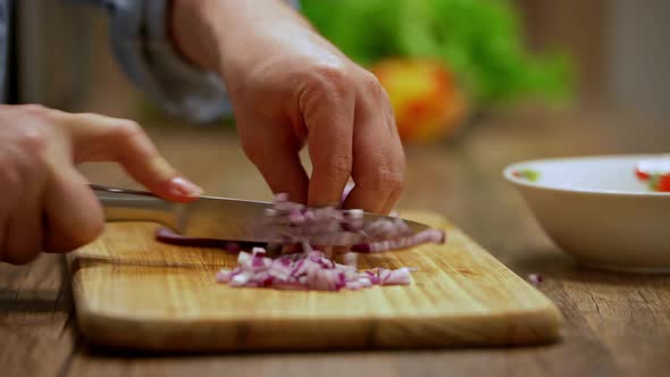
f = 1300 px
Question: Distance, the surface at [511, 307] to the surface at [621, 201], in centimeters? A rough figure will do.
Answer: approx. 15 cm

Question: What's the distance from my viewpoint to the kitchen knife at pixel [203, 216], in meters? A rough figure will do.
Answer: approx. 0.81 m

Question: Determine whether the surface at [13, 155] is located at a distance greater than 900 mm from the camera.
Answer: no

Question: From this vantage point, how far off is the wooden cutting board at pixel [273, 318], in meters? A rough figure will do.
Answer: approx. 0.67 m

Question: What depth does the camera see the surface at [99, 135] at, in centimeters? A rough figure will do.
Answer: approx. 74 cm

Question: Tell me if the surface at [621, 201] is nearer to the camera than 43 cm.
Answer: no

